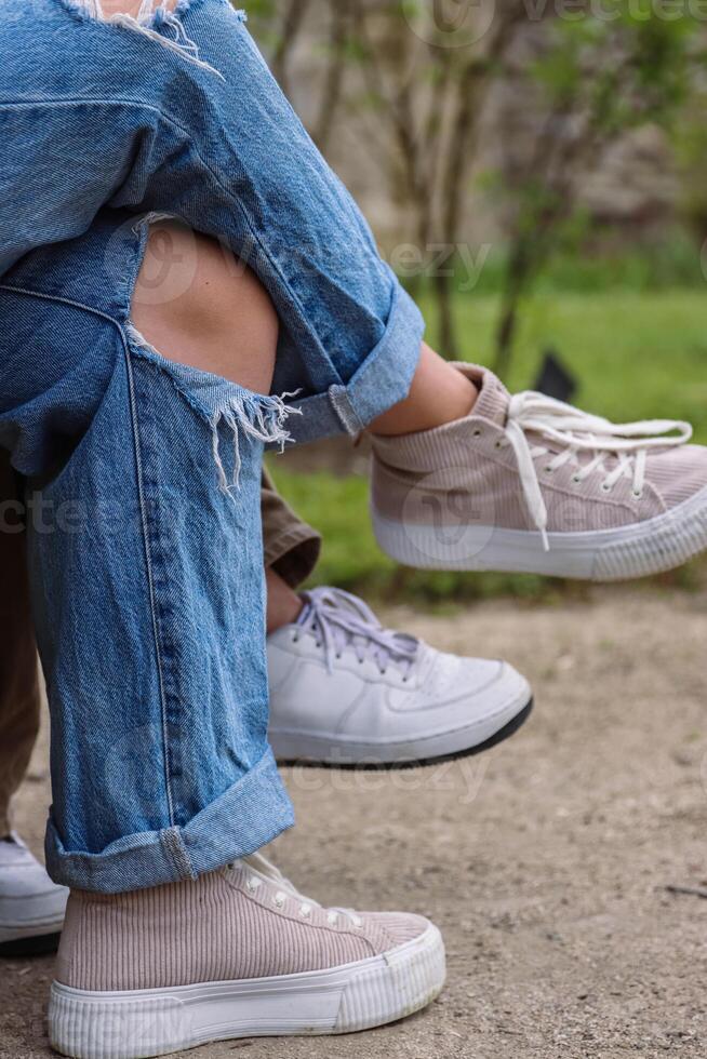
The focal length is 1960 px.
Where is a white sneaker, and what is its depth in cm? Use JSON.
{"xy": [381, 692], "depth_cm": 148.6}
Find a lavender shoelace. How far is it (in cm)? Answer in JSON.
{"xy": [355, 631], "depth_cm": 152.8}
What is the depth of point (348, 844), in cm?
168.7
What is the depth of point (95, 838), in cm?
124.1
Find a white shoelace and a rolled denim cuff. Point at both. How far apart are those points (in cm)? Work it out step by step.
White shoelace: at (582, 440), depth ≈ 149.9 cm
Rolled denim cuff: at (184, 844), depth ≈ 123.9 cm
Offset in the image plane ≈ 38.8 cm
Depth offset = 149.9 − 123.9 = 26.0 cm
Distance = √(offset in the image plane² + depth offset²) = √(38.8² + 26.0²) = 46.7 cm
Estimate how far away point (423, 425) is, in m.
1.456
